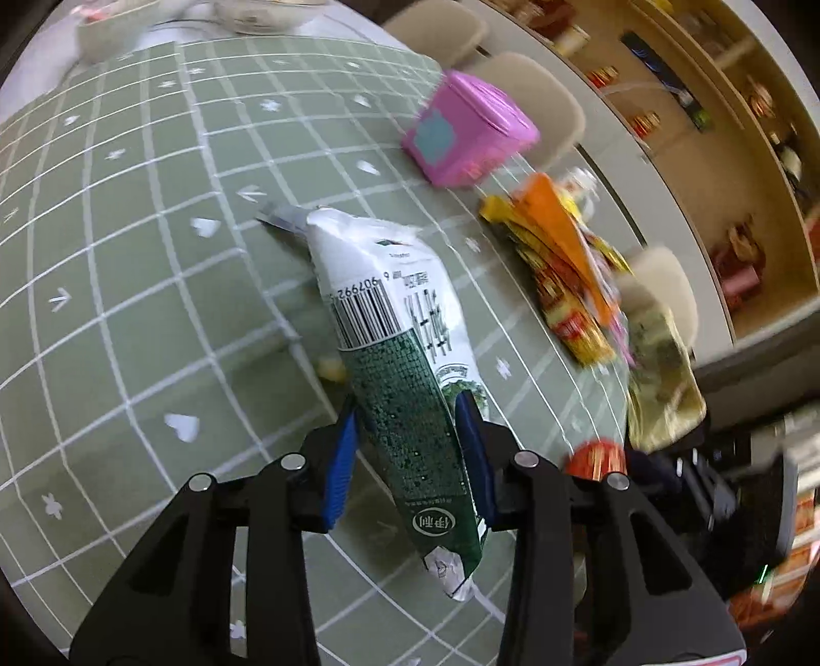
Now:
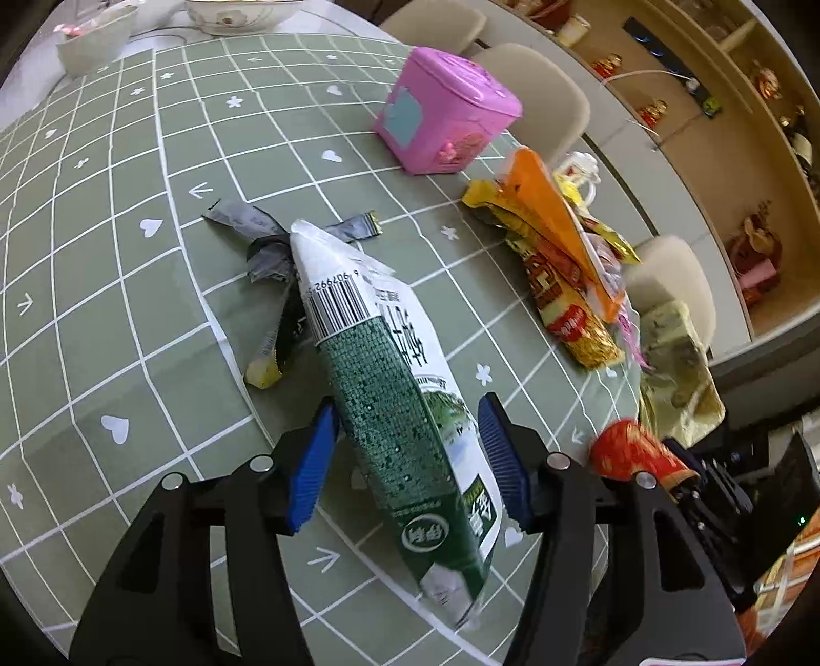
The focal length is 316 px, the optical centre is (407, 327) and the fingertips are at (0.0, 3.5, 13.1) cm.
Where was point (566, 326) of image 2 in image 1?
[568, 327]
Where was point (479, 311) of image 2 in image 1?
[497, 312]
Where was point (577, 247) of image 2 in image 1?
[581, 261]
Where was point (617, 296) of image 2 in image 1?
[613, 303]
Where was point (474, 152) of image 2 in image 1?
[490, 171]
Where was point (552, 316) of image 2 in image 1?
[555, 318]
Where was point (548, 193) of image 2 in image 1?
[559, 215]
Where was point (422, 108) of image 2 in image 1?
[455, 132]
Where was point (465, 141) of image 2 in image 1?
[488, 163]
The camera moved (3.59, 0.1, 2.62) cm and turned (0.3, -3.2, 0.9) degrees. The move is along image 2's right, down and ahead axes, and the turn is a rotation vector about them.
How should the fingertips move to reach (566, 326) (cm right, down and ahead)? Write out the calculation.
Match in image 1: (568, 327)
Lens distortion: too large to triangulate
Depth by eye ≈ 22.6 cm
Right of the camera ≈ 12.5 cm
Down from the camera ≈ 0.0 cm
Offset = (right, down, depth) - fingertips = (12.5, 0.0, 22.6) - (0.0, 3.5, 13.1) = (12.5, -3.5, 9.5) cm
Is that point where the fingertips would close? no
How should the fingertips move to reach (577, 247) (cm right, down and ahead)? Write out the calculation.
Match in image 1: (581, 261)
Lens distortion: too large to triangulate
Depth by eye ≈ 19.0 cm
Right of the camera ≈ 11.8 cm
Down from the camera ≈ -5.5 cm
Offset = (right, down, depth) - fingertips = (11.8, -5.5, 19.0) - (0.0, 3.5, 13.1) = (11.8, -9.0, 5.9) cm
Is that point where the fingertips would close? no
